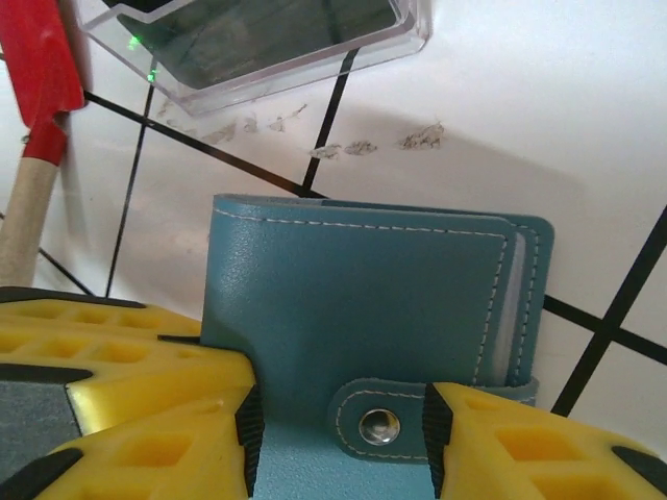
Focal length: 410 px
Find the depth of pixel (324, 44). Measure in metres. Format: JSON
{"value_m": 0.128}

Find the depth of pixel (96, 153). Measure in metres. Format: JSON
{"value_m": 0.214}

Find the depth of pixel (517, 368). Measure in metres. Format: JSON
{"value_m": 0.094}

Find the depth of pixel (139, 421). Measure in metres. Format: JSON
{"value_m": 0.074}

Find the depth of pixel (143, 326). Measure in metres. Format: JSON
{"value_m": 0.112}

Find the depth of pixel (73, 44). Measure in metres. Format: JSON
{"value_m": 0.220}

